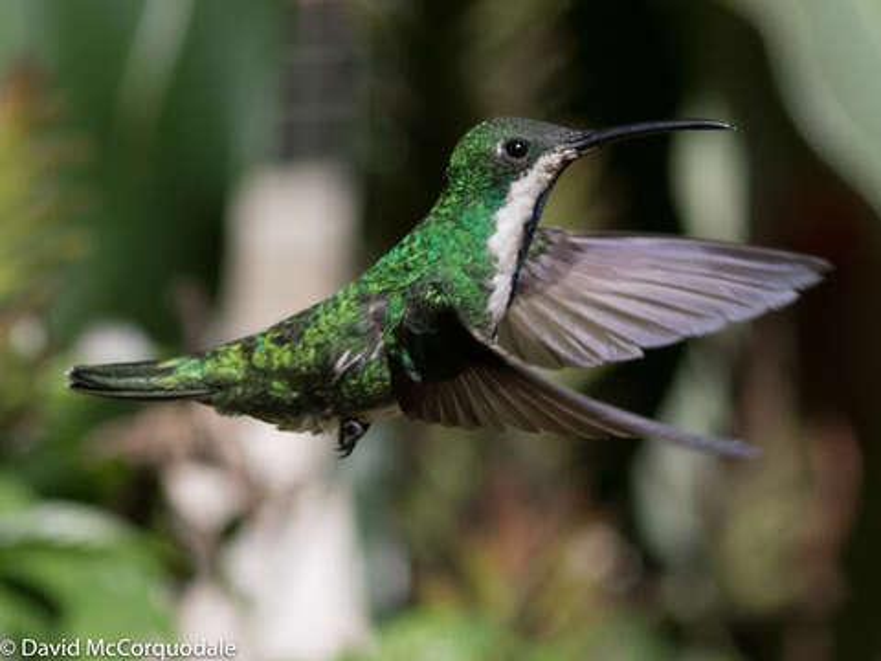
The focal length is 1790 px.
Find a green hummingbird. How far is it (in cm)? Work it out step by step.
Pixel: (481, 311)
Opposite edges: (74, 388), (823, 261)
Span in the image = √((823 - 74)² + (388 - 261)²) = 760 px
True span ≈ 11.7 cm
Depth = focal length · true span / span in the image = 1790 · 11.7 / 760 = 27.6 cm
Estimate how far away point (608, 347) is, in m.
0.308
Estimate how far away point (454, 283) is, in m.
0.265
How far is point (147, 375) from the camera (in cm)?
26.9
